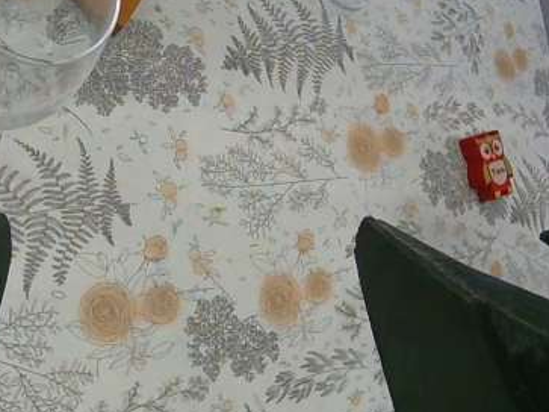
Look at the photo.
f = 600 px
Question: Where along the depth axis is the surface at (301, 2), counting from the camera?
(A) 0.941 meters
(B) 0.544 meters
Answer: (B)

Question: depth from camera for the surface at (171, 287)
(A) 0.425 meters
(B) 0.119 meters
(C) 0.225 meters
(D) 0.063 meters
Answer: (A)

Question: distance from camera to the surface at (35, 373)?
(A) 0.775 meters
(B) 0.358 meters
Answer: (B)

